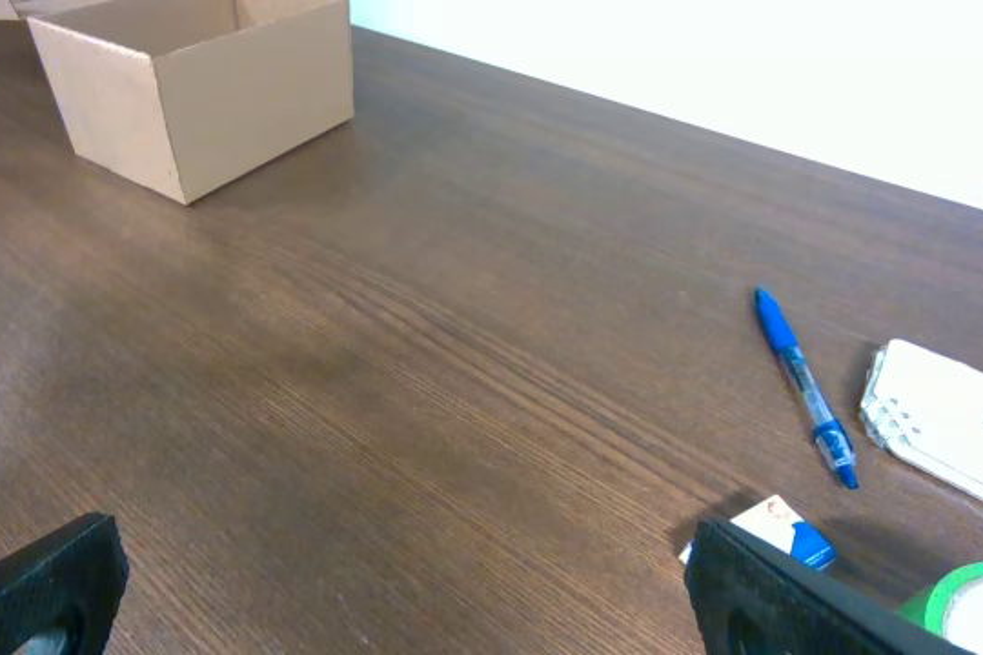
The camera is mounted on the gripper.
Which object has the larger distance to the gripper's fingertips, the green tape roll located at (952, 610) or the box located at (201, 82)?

the box

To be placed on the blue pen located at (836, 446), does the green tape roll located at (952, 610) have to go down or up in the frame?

up

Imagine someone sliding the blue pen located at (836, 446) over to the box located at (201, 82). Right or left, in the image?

left

